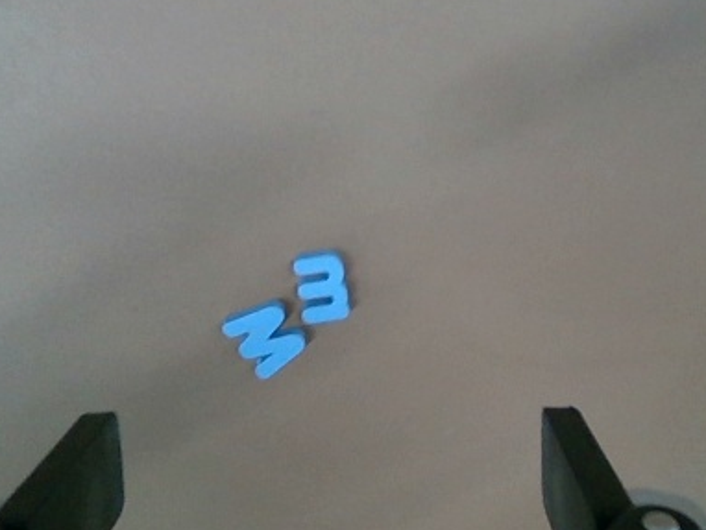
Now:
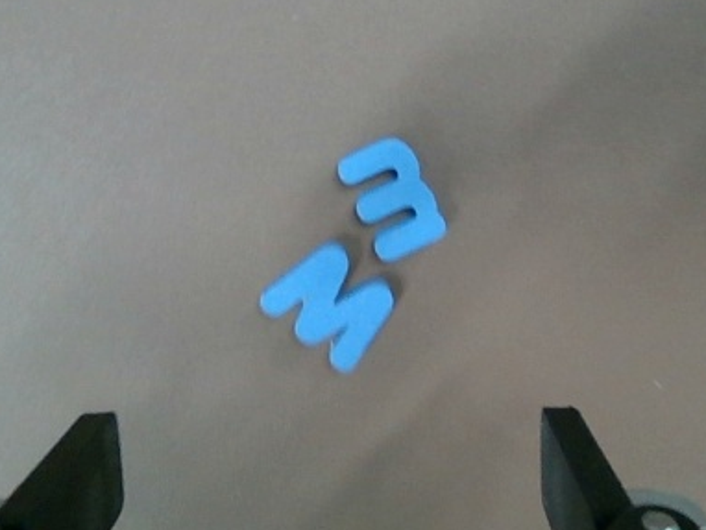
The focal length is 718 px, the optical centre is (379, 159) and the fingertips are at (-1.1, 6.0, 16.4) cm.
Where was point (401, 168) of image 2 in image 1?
[332, 274]
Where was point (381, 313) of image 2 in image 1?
[295, 350]
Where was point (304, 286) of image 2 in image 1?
[253, 324]
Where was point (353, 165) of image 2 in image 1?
[303, 264]
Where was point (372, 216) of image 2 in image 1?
[305, 296]
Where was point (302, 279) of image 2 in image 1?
[252, 320]
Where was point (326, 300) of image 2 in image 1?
[263, 335]
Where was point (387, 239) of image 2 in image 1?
[310, 311]
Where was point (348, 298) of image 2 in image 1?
[277, 337]
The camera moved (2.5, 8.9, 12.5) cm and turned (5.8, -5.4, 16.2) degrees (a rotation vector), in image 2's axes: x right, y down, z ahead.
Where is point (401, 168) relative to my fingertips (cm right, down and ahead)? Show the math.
Match in image 1: (332, 274)
Lens distortion: small
Corrected for the turn = (332, 274) rotated by (-5.8, 5.4, -16.2) degrees = (444, 348)
Parallax in y = 348 - 168 = 180 px
Pixels from centre = 348 - 159 = 189 px
Depth = (focal length * move down - pixels from centre * move ahead) / parallax = (718 * 8.9 - 189 * 12.5) / 180 = (6390.2 - 2362.5) / 180 = 4027.7 / 180 = 22.4 cm
Right of the camera = (x - centre x) * depth / focal length = (401 - 379) * 22.4 / 718 = 0.7 cm
Down from the camera = (y - centre y) * depth / focal length = (168 - 159) * 22.4 / 718 = 0.3 cm
From the fingertips = (right, down, depth) - fingertips = (0.7, 0.3, 22.4) - (-1.1, 6.0, 16.4) = (1.8, -5.7, 6.0) cm
Between the fingers? no
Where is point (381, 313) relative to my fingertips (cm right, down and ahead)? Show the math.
Match in image 1: (295, 350)
Lens distortion: small
Corrected for the turn = (295, 350) rotated by (-5.8, 5.4, -16.2) degrees = (429, 436)
Parallax in y = 436 - 313 = 123 px
Pixels from centre = 436 - 159 = 277 px
Depth = (focal length * move down - pixels from centre * move ahead) / parallax = (718 * 8.9 - 277 * 12.5) / 123 = (6390.2 - 3462.5) / 123 = 2927.7 / 123 = 23.8 cm
Right of the camera = (x - centre x) * depth / focal length = (381 - 379) * 23.8 / 718 = 0.1 cm
Down from the camera = (y - centre y) * depth / focal length = (313 - 159) * 23.8 / 718 = 5.1 cm
From the fingertips = (right, down, depth) - fingertips = (0.1, 5.1, 23.8) - (-1.1, 6.0, 16.4) = (1.2, -0.9, 7.4) cm
Between the fingers? no
